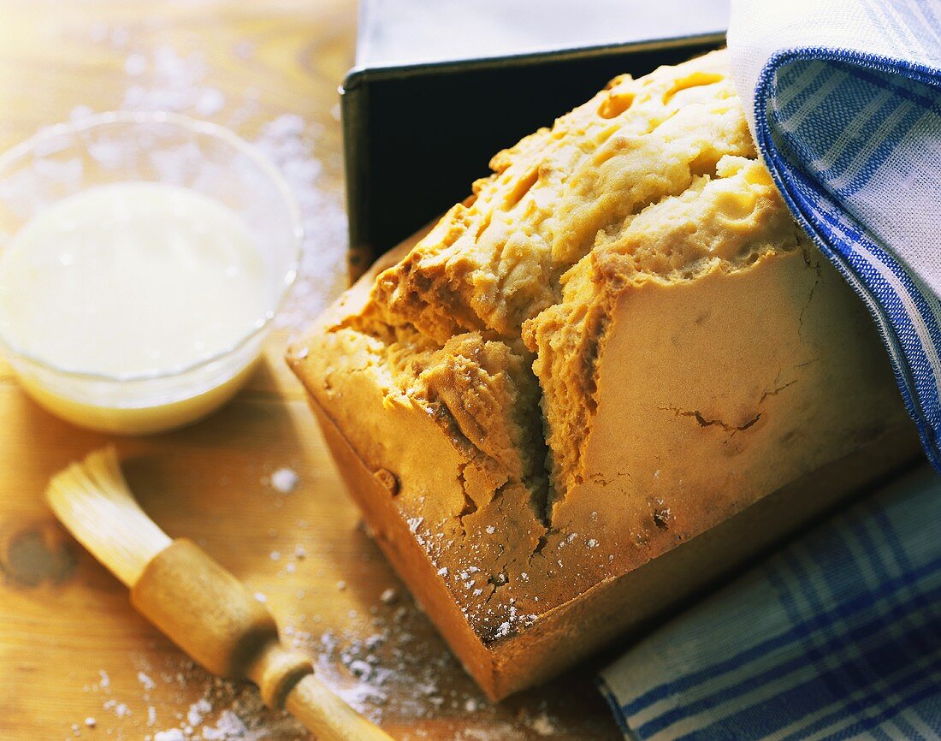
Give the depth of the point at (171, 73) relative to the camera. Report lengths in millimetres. 687
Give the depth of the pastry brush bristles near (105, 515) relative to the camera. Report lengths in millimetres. 549
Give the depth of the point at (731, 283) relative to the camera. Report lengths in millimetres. 441
